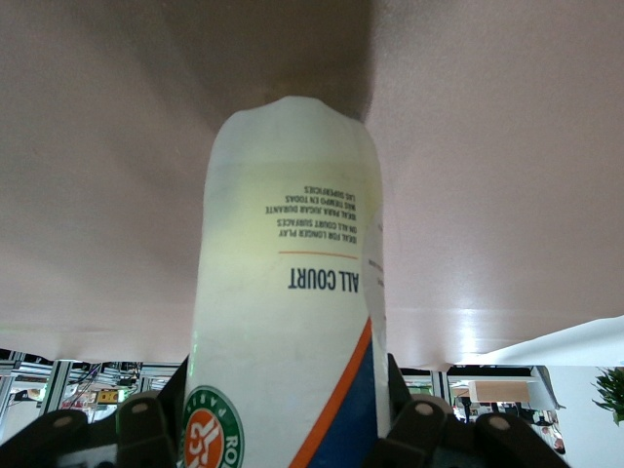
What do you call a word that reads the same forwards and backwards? A palindrome
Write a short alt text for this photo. A robot gripper's black fingers beside a labelled plastic ball can on a pale surface.
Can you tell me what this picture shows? It shows a close view of a translucent container with an upside-down label between black gripper fingers, with a pale surface above and a cluttered room along the bottom edge.
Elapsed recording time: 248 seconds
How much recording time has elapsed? 248 seconds
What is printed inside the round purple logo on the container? The round logo is green and orange, not purple.
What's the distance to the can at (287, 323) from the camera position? Roughly 114mm.
